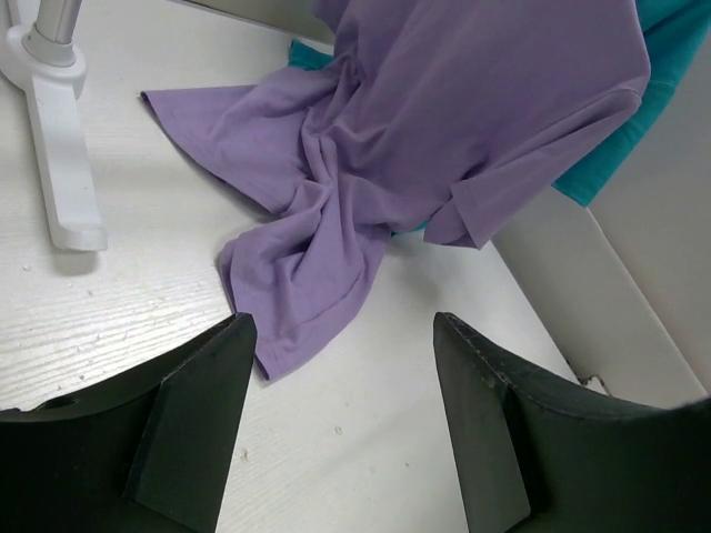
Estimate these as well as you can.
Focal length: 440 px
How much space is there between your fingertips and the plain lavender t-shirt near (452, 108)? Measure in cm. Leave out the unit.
39.6
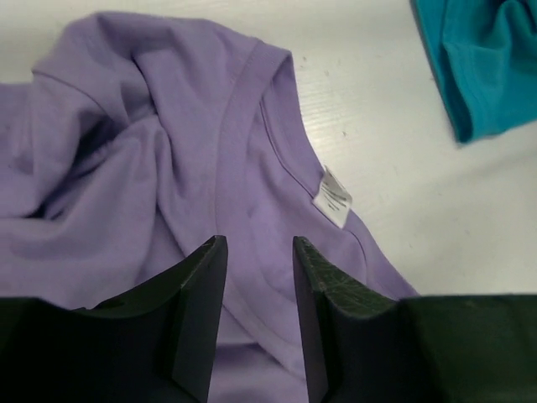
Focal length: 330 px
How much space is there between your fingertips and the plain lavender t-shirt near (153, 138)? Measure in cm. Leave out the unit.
8.3
